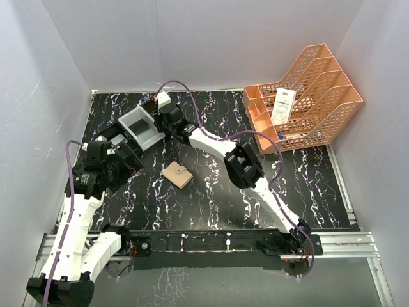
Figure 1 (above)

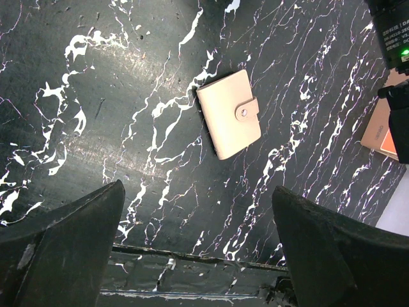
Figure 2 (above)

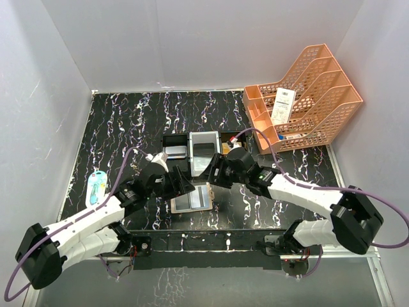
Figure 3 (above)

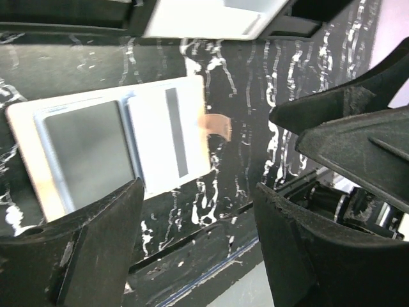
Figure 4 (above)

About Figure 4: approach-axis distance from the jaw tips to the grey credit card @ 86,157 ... 3.3 cm
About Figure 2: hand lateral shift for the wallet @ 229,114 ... 3.9 cm to the right
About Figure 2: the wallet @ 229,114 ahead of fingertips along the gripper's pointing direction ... 17.6 cm
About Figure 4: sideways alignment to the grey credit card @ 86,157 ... 8.0 cm to the left
